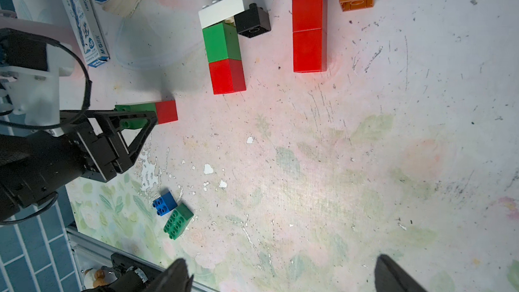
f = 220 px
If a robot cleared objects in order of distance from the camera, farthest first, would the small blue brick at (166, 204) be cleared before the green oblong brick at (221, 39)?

Yes

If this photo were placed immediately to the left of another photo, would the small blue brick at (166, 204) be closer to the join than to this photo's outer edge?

No

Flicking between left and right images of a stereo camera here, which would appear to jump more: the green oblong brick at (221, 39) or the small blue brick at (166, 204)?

The green oblong brick

